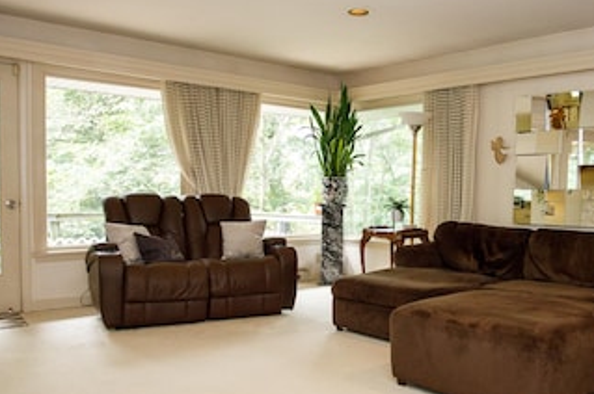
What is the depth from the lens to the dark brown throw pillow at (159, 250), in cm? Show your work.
Edges: (134, 235), (183, 260)
True span across the view ≈ 44.5 cm
Span in the image = sqrt((183 - 134)^2 + (260 - 235)^2) = 55 px
Focal length ≈ 590 px
Depth = focal length * true span / span in the image = 590 * 44.5 / 55 = 477.4 cm
